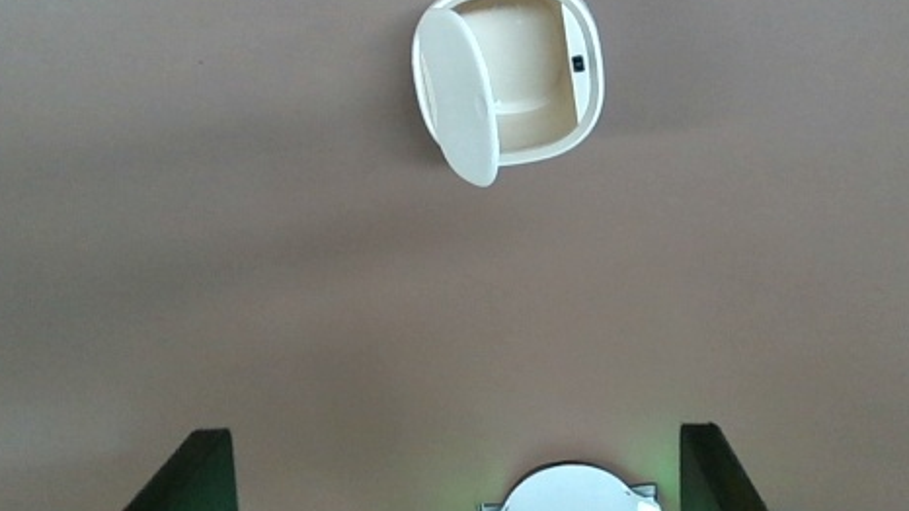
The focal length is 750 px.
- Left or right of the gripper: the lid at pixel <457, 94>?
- Should be left.
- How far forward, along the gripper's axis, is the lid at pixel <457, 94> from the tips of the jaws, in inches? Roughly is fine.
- 15 inches more.
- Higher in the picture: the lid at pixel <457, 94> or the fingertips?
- The lid at pixel <457, 94> is higher in the picture.
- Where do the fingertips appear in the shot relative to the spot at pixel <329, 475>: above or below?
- The fingertips appear above the spot at pixel <329, 475> in the shot.
